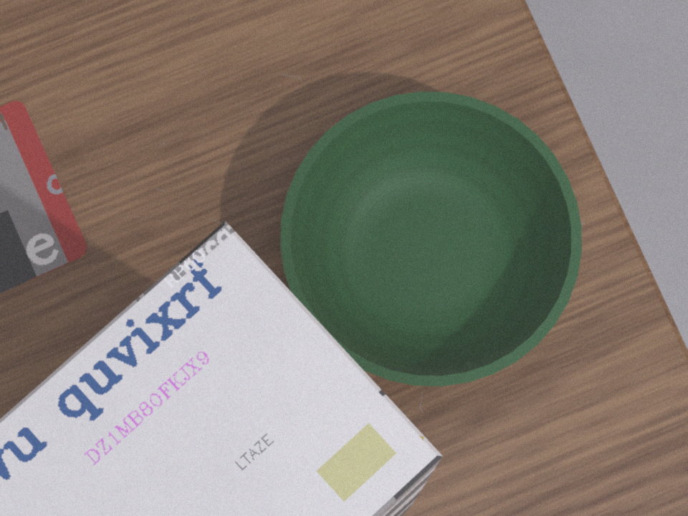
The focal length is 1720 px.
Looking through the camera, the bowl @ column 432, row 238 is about fifty-two centimetres away.
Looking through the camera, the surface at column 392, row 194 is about fifty-two centimetres away.
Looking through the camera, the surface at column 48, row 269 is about fifty-two centimetres away.
